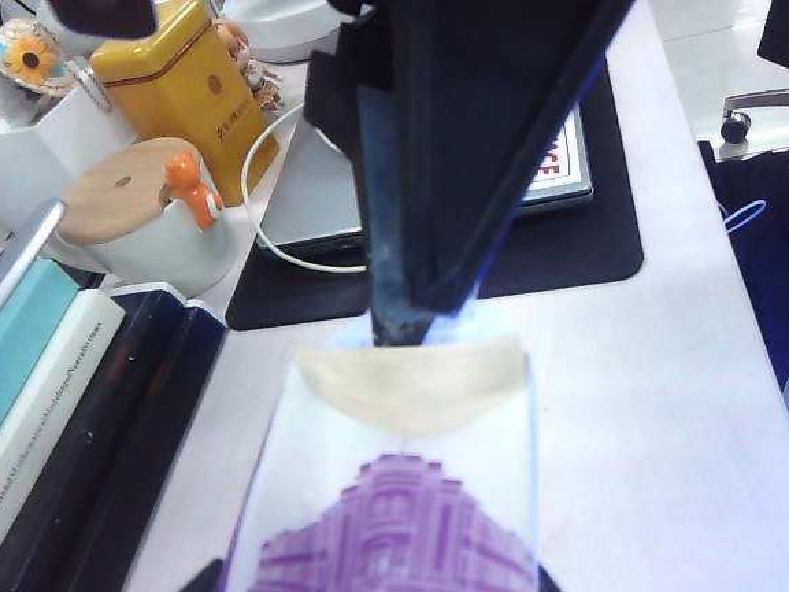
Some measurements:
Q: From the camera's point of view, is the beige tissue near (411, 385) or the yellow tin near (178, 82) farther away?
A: The yellow tin is more distant.
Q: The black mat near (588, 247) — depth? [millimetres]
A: About 368 millimetres.
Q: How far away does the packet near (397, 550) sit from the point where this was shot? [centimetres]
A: It's about 8.9 centimetres away.
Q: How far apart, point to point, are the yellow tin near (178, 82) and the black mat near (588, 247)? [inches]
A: approx 12.2 inches
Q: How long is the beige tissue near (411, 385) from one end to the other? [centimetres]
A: 3.9 centimetres end to end.
